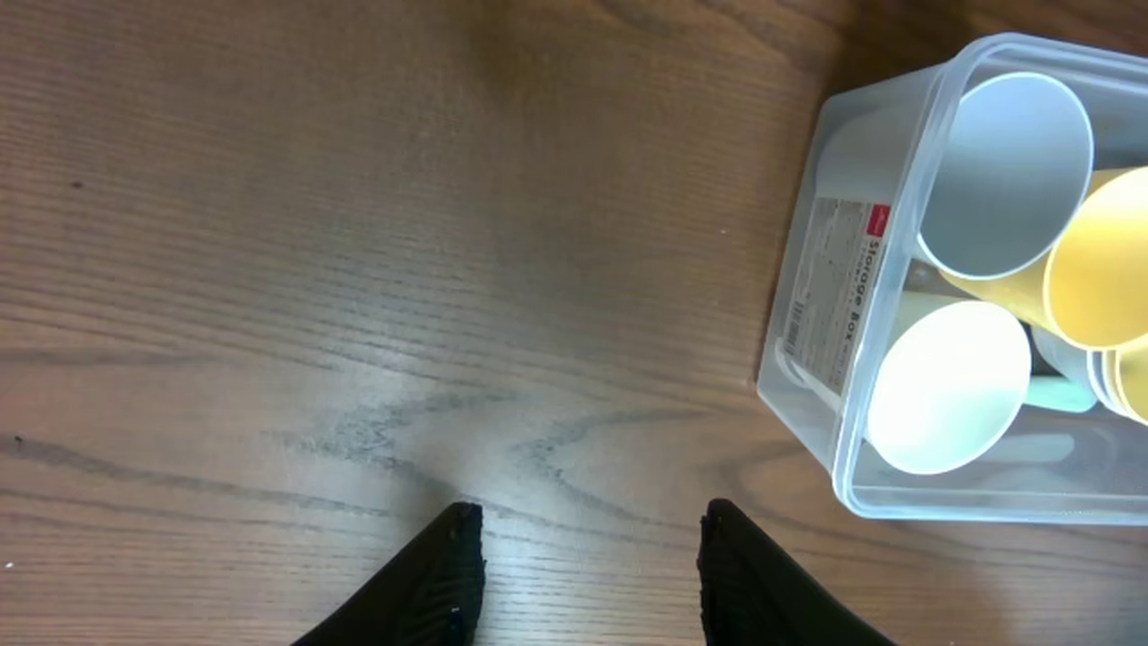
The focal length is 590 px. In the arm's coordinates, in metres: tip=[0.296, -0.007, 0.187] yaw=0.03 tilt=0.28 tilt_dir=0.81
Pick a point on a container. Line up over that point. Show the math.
Container: pixel (1062, 472)
Where the gripper would land: (497, 289)
Offset right in the image ~ 0.373 m
Offset up in the image ~ -0.137 m
Image right, in the arm's axes = (cos(yaw), sin(yaw)) = (cos(0.03), sin(0.03)) = (1.000, 0.030)
Image up, in the arm's axes = (-sin(yaw), cos(yaw)) = (-0.030, 1.000)
Move = offset right * image right + offset up * image up = 0.373 * (1.000, 0.030) + (-0.137) * (-0.030, 1.000) = (0.377, -0.126) m
New position = tip + move = (0.296, -0.007) + (0.377, -0.126) = (0.673, -0.133) m
Distance to move = sqrt(0.377**2 + (-0.126)**2) = 0.397 m
Lined up before the move (within 0.02 m)? 0.397 >= 0.02, so no
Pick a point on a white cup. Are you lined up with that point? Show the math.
White cup: pixel (1014, 171)
Where the gripper would land: (497, 289)
Offset right in the image ~ 0.211 m
Offset up in the image ~ 0.058 m
Image right, in the arm's axes = (cos(yaw), sin(yaw)) = (cos(0.03), sin(0.03)) = (1.000, 0.030)
Image up, in the arm's axes = (-sin(yaw), cos(yaw)) = (-0.030, 1.000)
Move = offset right * image right + offset up * image up = 0.211 * (1.000, 0.030) + 0.058 * (-0.030, 1.000) = (0.209, 0.064) m
New position = tip + move = (0.296, -0.007) + (0.209, 0.064) = (0.505, 0.057) m
Distance to move = sqrt(0.209**2 + 0.064**2) = 0.219 m
Lined up (within 0.02 m)? 0.219 >= 0.02, so no
